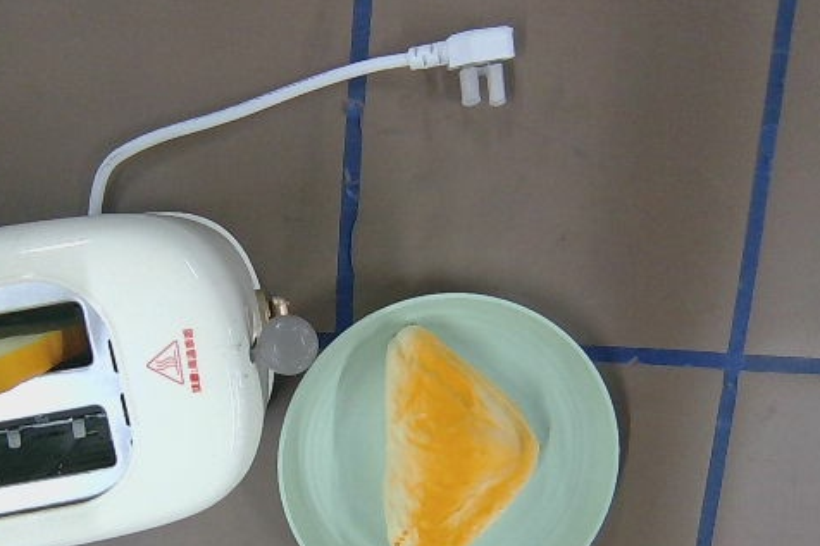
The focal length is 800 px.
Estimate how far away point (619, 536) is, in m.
0.50
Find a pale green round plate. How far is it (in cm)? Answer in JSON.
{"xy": [333, 433], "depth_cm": 47.6}
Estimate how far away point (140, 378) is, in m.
0.31
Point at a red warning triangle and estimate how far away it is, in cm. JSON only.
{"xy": [164, 364], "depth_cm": 30.8}
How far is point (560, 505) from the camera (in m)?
0.49
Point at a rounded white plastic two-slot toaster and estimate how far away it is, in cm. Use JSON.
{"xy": [130, 438], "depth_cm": 31.8}
